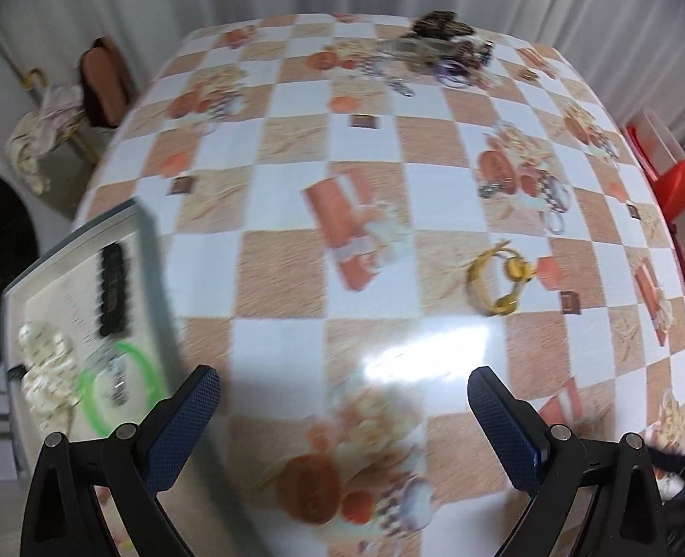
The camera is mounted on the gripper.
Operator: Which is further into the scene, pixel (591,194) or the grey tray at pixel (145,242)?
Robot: Pixel (591,194), by depth.
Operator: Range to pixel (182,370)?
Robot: 7.0 in.
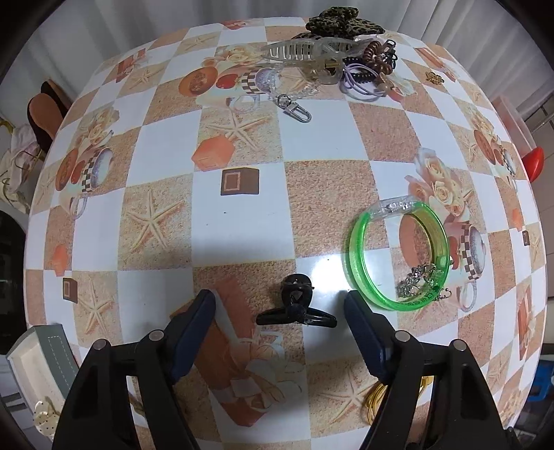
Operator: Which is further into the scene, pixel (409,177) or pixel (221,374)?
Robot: Pixel (409,177), by depth.
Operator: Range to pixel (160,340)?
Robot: 2.6 in.
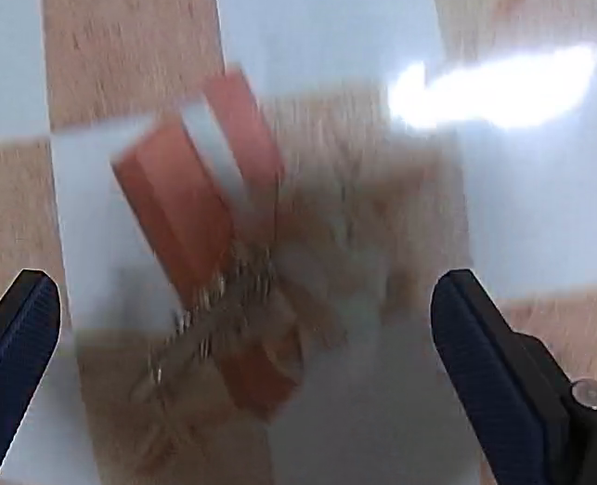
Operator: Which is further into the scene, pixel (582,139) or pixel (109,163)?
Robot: Pixel (109,163), by depth.
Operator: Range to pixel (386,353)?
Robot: 6.5 in.
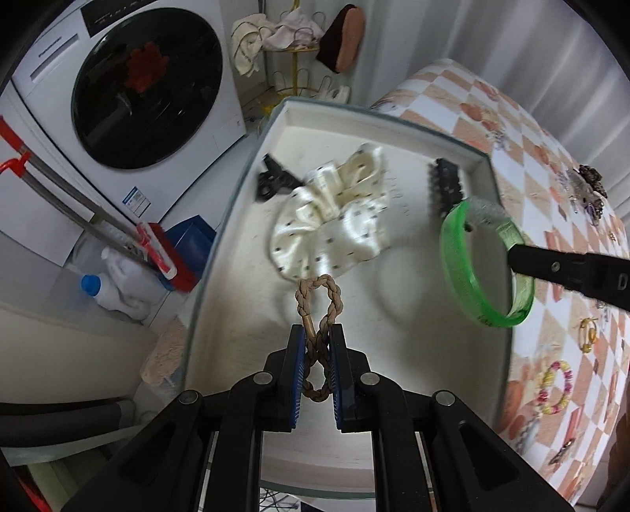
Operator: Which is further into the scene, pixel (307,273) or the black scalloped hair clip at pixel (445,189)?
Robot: The black scalloped hair clip at pixel (445,189), by depth.
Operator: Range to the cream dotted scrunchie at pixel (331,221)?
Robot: 5.8 in.
